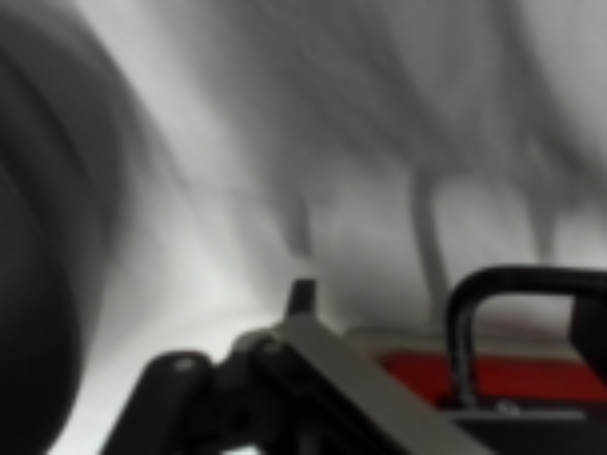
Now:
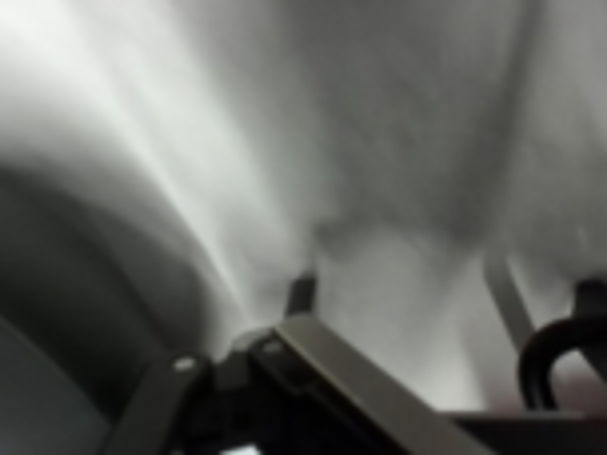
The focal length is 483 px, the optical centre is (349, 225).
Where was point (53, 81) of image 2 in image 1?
out of view
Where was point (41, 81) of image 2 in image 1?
out of view
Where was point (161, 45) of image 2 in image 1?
out of view
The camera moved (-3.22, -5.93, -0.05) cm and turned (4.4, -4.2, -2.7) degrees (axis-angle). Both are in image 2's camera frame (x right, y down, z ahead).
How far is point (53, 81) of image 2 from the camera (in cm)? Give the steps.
Same point in image 1: out of view, so can't triangulate
Estimated depth ≈ 13.4 cm
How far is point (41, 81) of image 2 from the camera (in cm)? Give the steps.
Same point in image 1: out of view, so can't triangulate
Estimated depth ≈ 13.4 cm
